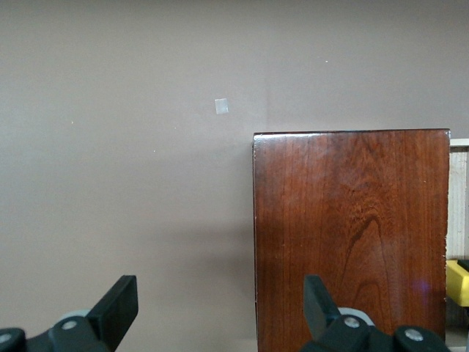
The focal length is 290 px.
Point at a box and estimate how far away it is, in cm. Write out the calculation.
Position in the image: (352, 235)
Opposite edges: (254, 242), (445, 238)
Span in pixels = sqrt((445 - 254)^2 + (242 - 238)^2) = 191 px
Actual span: about 25.5 cm
Distance from the camera = focal length * actual span / span in pixels = 290 * 25.5 / 191 = 38.7 cm
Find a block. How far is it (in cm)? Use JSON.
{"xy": [458, 283], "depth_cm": 41.9}
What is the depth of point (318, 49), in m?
0.565
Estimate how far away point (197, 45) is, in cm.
57.1
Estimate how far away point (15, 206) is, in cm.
60.7
